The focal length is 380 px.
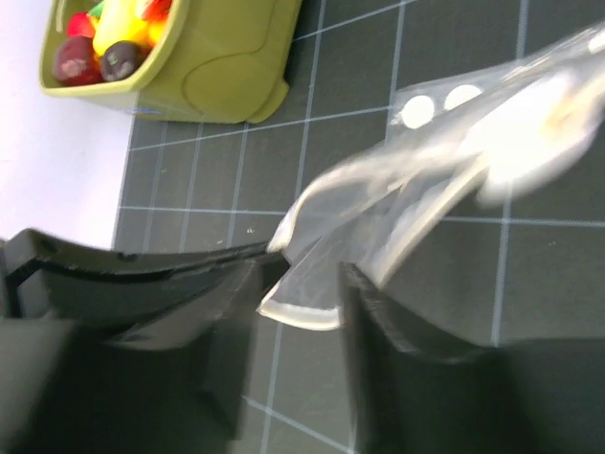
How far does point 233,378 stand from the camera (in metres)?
0.098

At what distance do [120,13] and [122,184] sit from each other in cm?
35.2

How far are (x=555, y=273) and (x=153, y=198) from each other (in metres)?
0.559

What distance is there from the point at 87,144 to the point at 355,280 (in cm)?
72.0

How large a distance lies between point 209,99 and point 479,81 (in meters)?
0.264

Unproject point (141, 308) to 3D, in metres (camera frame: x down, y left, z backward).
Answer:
(0.032, 0.064, -0.148)

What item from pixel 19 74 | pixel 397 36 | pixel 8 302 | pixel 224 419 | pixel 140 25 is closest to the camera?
pixel 224 419

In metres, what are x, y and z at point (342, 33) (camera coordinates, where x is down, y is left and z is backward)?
(-0.214, -0.044, -0.411)

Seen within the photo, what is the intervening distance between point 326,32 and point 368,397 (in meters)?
0.430

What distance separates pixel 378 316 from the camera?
0.089m

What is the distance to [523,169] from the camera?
0.280 metres

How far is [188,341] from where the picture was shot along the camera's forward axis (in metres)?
0.069

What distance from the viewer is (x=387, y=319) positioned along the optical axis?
88 millimetres

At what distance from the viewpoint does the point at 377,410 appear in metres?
0.074

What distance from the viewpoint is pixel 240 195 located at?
47.9 centimetres

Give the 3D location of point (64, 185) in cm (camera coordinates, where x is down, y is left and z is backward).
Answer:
(-7.4, 42.3, -66.3)

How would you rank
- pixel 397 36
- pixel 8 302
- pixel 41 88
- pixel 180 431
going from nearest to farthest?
pixel 180 431 < pixel 8 302 < pixel 397 36 < pixel 41 88

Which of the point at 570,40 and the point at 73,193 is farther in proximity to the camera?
the point at 73,193

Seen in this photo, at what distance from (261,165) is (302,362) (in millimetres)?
234

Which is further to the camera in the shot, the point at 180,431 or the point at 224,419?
the point at 224,419

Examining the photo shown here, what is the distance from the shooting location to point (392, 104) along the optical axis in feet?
1.176

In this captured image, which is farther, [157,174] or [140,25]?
[157,174]

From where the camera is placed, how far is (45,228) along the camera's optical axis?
64.5cm
